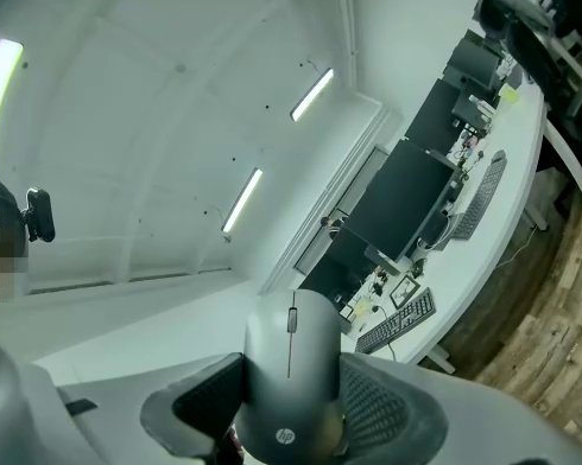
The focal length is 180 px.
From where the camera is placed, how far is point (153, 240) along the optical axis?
246.7 cm

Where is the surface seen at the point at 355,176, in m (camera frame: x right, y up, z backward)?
(1.480, 1.332, -4.010)

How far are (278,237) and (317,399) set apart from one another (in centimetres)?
399.6

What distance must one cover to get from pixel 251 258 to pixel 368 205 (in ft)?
12.31

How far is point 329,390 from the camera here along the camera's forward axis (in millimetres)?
83

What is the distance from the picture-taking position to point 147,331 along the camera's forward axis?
157.9 centimetres

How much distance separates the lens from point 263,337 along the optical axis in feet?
0.32

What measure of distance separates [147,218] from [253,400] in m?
3.00

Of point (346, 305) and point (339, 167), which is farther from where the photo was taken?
point (339, 167)

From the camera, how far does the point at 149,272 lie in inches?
100.78

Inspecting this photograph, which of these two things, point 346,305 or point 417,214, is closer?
point 417,214

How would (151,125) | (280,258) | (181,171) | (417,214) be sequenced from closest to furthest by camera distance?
(417,214)
(151,125)
(181,171)
(280,258)

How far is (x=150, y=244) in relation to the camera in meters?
2.44

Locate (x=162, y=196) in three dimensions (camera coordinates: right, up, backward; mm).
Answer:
(-1843, 577, -2290)

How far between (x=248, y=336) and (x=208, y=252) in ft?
12.82

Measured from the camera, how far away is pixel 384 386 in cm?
5.3

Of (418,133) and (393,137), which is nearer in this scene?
(418,133)

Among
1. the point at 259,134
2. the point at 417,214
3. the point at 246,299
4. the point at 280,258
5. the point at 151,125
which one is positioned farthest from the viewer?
the point at 280,258

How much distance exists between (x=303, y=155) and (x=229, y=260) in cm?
306.8

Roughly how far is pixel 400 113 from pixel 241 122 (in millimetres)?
3448

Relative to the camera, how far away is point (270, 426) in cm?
6.7

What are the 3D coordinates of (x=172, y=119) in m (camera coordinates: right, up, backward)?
(-1.414, 1.431, -1.837)

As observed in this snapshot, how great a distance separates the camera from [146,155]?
5.897 ft
